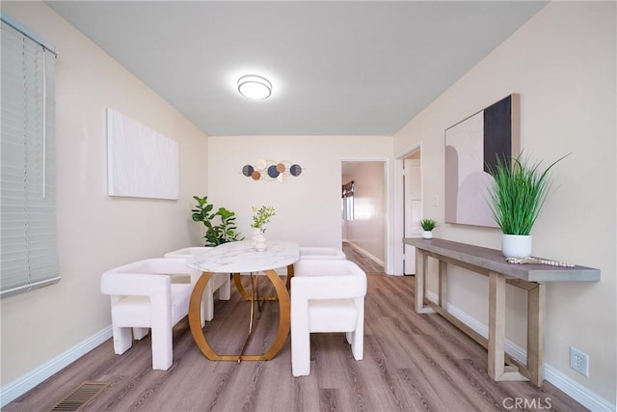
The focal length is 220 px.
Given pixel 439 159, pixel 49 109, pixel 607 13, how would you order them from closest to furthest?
pixel 607 13 → pixel 49 109 → pixel 439 159

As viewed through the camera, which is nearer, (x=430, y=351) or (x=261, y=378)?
(x=261, y=378)

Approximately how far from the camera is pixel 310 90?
232cm

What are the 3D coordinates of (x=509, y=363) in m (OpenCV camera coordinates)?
(1.40, 1.09, 1.51)

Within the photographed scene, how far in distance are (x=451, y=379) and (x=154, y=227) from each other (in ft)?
9.77

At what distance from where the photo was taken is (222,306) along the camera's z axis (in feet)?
8.43

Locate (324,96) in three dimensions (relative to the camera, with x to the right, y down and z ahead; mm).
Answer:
(181, -1237, 2459)

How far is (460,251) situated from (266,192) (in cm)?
292

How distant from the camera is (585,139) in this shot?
1201 mm

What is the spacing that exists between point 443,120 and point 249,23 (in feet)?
6.95

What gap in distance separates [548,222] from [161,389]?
266 cm

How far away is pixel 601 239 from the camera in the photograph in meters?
1.14

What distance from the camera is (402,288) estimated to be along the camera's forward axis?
3.11 meters

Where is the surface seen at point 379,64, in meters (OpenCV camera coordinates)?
(0.62, -1.24, 1.90)

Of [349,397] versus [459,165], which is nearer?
[349,397]

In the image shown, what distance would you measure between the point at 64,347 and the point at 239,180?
2750 mm

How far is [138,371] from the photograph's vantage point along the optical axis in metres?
1.49

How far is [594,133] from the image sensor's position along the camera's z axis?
117 centimetres

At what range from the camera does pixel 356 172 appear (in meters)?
6.58

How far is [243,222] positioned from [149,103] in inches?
83.2

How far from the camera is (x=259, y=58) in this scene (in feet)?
5.98

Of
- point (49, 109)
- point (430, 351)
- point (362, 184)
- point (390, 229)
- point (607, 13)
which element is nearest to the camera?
point (607, 13)

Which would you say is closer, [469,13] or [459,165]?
[469,13]
